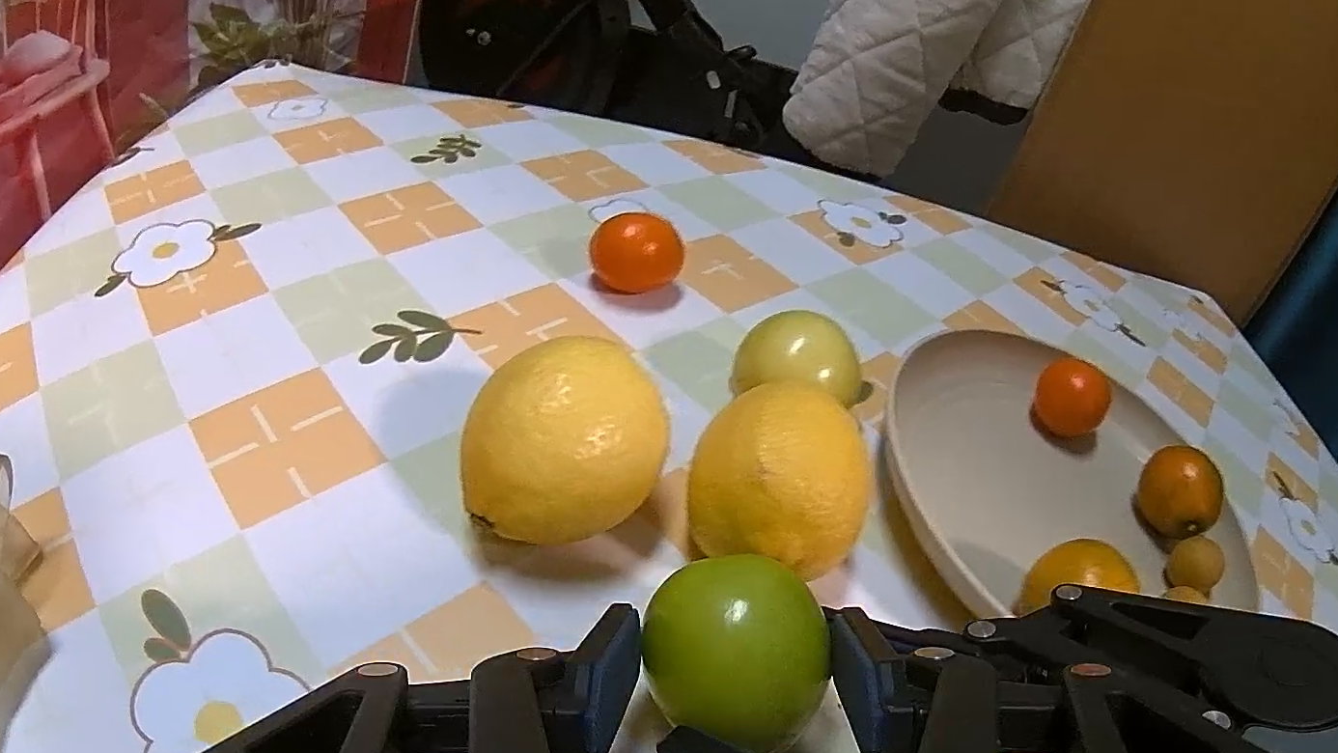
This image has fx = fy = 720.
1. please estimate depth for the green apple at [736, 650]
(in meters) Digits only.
0.142
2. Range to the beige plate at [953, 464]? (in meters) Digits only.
0.282
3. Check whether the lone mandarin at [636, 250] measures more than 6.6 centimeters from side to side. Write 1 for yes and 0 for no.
0
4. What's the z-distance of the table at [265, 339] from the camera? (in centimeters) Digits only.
22.9
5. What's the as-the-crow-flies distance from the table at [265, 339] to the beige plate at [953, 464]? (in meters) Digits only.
0.274
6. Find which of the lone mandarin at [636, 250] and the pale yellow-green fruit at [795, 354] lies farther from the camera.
lone mandarin
